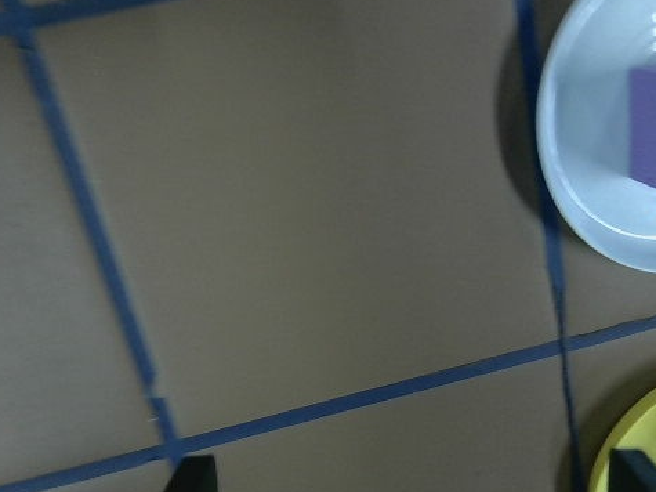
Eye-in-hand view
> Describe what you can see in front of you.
I see a brownish-grey surface marked with blue lines that form a grid. At the upper right is a round white dish with a purple object in it, partly cut off by the edge of the view. Part of a yellow round object is at the lower right, and dark gripper tips show along the bottom.
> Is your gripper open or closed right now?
My gripper is open, with its two dark tips set well apart.
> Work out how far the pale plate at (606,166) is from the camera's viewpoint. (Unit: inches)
14.2
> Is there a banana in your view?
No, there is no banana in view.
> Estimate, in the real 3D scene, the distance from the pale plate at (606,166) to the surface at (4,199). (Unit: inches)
13.0
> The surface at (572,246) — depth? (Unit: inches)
15.1
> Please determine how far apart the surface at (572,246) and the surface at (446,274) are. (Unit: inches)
3.2
